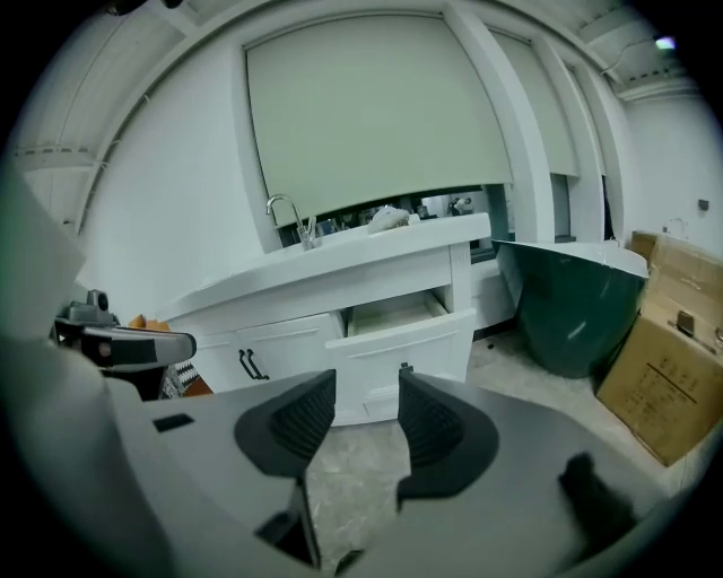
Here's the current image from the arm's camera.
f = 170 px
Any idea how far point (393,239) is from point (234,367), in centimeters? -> Around 63.1 cm, point to point.
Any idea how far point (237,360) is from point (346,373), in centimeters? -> Around 39.5 cm, point to point.
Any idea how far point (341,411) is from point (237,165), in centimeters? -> Around 122.8 cm, point to point.
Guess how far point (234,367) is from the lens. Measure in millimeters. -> I'd say 468 mm.
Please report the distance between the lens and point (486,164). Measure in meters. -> The camera is 0.790 m from point (486,164).
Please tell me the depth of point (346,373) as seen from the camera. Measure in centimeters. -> About 33.3 cm.
